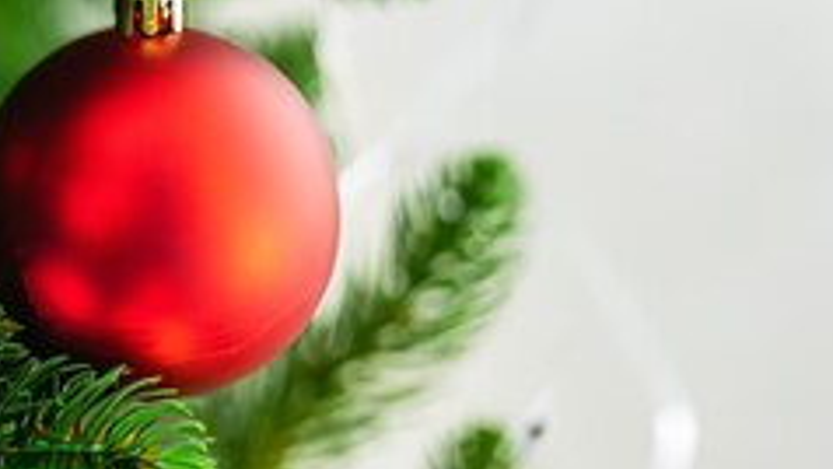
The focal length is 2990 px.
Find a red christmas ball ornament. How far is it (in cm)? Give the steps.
Pixel: (155, 197)
Opposite edges: (99, 33), (222, 383)
Size in pixels = sqrt((222 - 99)^2 + (383 - 33)^2) = 371 px
Real size ≈ 6.1 cm
Distance = focal length * real size / size in pixels = 2990 * 6.1 / 371 = 49.2 cm
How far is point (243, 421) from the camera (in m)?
0.626
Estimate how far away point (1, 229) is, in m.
0.493
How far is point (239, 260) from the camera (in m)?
0.489
